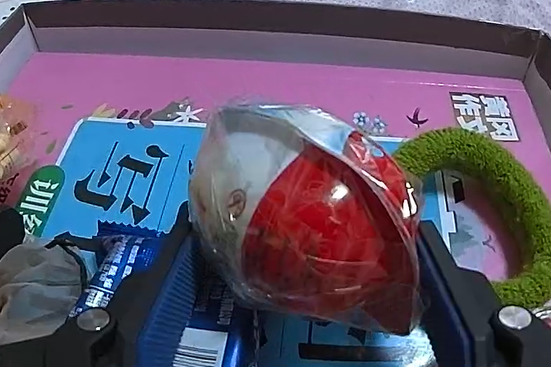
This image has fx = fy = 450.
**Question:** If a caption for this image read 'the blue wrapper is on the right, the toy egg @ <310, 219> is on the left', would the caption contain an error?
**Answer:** Yes

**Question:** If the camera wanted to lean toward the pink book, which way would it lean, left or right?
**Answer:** Right

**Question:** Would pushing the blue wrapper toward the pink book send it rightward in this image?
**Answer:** Yes

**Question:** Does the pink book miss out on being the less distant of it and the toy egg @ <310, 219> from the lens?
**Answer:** Yes

